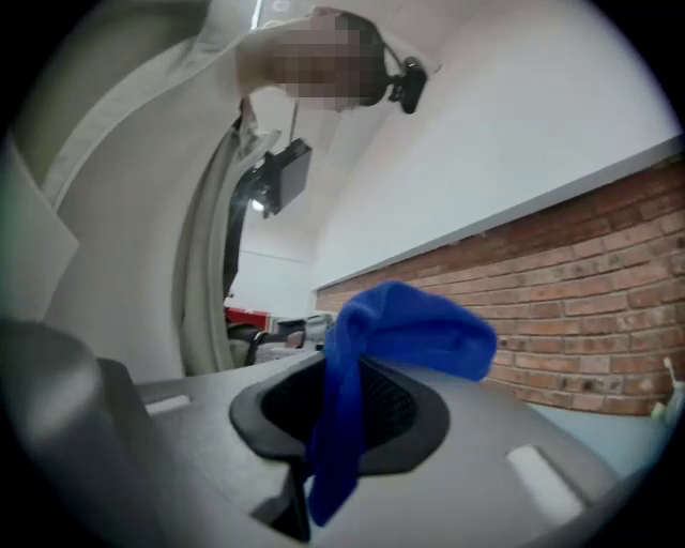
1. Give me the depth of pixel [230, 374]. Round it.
6 cm
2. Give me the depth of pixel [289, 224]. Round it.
389 cm
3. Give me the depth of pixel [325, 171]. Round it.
227 cm
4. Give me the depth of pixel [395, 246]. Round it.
101 cm
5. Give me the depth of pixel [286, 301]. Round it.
354 cm
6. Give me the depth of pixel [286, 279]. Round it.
365 cm
